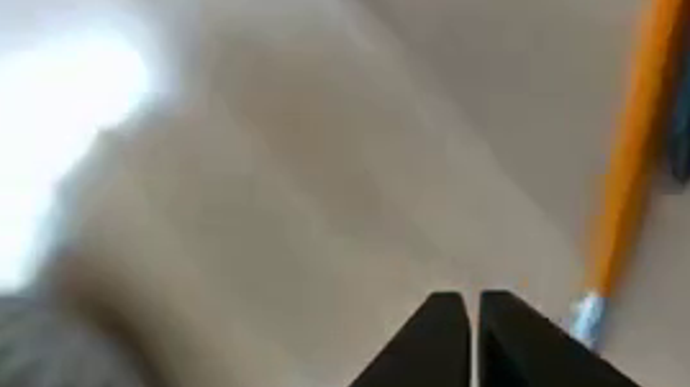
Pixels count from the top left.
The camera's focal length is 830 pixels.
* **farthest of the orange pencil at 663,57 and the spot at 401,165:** spot at 401,165
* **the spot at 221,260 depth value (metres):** 0.224
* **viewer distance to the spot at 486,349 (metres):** 0.090
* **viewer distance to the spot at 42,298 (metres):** 0.283
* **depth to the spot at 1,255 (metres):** 0.285
